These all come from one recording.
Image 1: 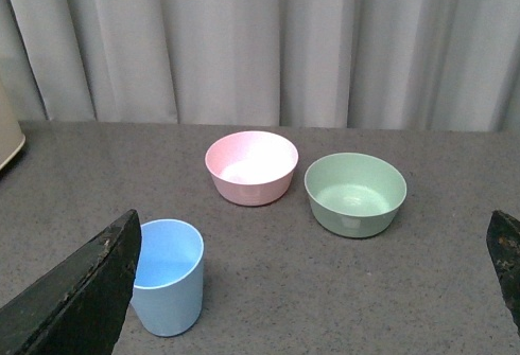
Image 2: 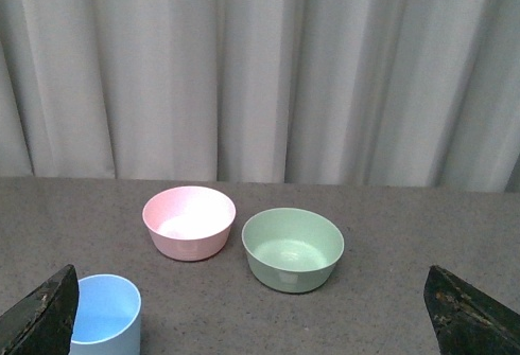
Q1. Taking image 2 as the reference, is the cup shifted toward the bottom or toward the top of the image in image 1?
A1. toward the top

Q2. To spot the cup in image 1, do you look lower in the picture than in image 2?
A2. no

